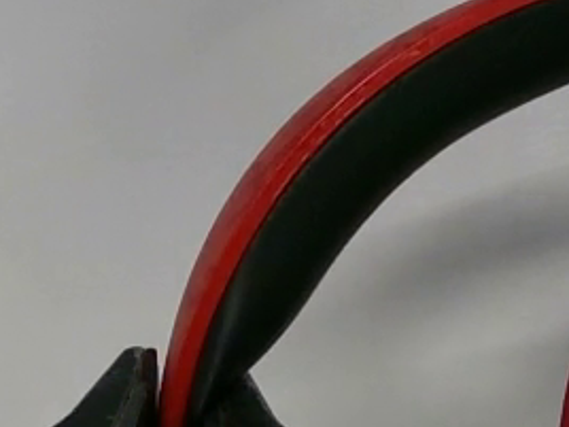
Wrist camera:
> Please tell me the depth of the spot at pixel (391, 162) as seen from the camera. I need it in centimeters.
11.6
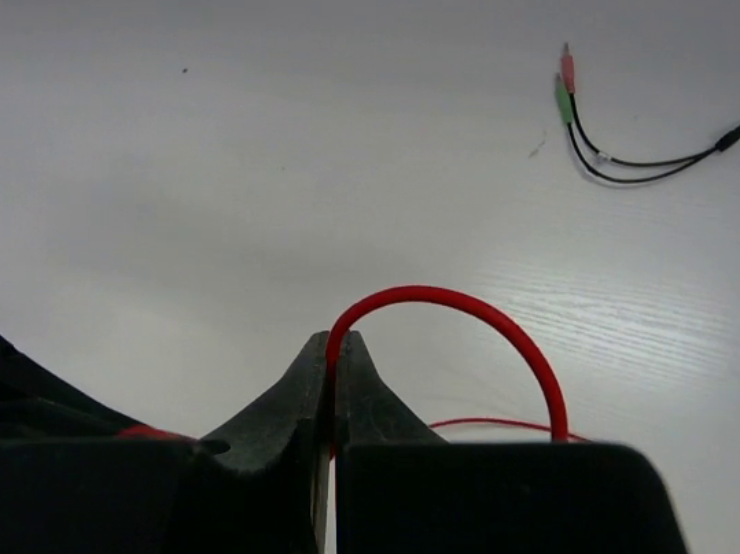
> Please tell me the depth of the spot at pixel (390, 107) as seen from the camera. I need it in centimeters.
47.3
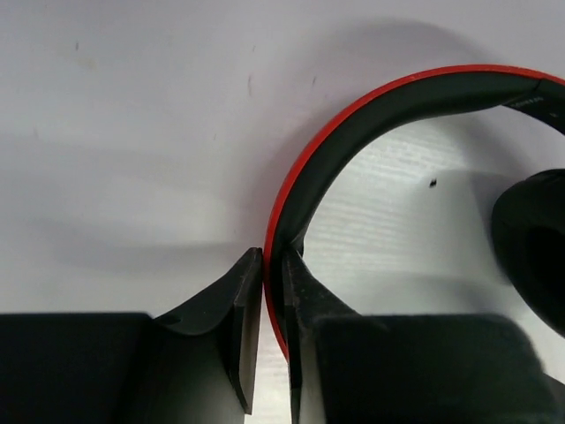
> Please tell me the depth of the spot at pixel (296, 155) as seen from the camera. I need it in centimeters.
16.4
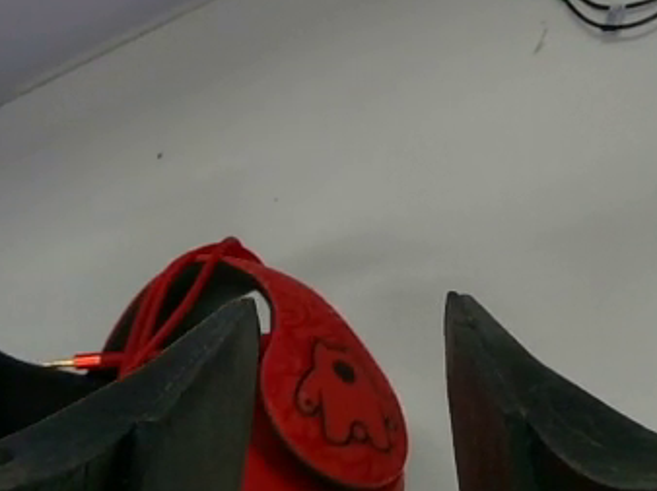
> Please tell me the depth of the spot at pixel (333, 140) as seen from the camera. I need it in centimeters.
54.9
